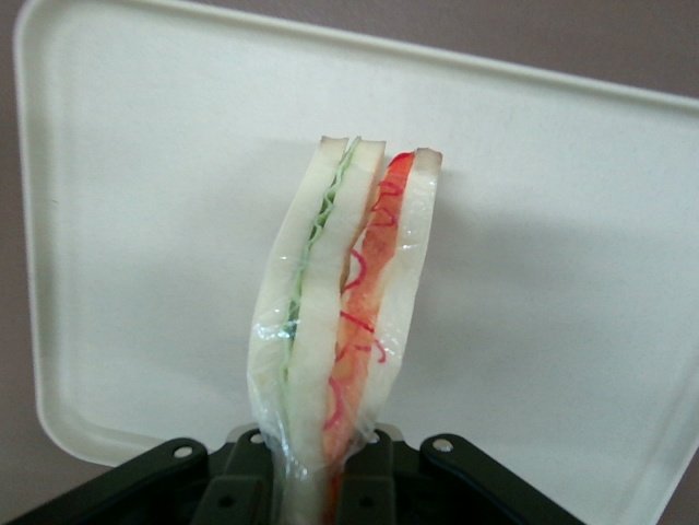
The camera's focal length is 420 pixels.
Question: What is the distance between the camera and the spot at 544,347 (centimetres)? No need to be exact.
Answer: 23 cm

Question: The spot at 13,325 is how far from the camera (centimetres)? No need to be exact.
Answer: 26 cm

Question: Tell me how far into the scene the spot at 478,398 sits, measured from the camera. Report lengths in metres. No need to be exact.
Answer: 0.25 m

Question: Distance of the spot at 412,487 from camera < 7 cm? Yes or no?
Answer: no

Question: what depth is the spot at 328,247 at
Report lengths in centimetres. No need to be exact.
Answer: 13 cm

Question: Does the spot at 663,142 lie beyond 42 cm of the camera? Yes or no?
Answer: no

